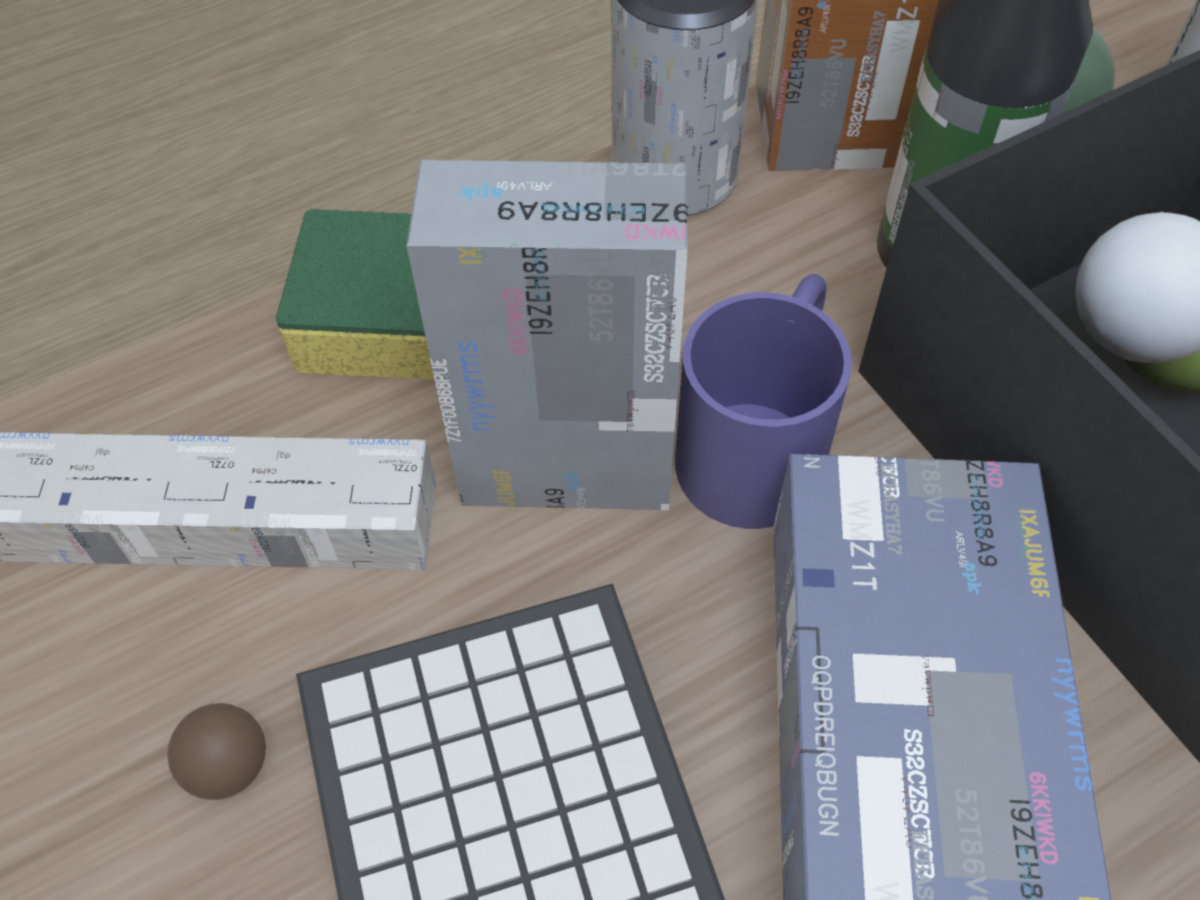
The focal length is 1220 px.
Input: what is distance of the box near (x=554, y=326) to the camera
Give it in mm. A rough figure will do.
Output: 425
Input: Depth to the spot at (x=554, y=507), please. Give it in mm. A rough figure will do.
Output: 530
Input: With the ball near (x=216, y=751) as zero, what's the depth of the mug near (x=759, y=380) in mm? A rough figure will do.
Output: 100
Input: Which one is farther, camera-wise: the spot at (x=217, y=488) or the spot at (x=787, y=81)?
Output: spot at (x=787, y=81)
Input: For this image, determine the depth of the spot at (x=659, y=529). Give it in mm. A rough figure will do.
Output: 524
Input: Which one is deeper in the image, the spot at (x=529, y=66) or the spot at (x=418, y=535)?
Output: spot at (x=529, y=66)
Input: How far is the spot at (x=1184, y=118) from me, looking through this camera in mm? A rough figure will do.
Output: 539
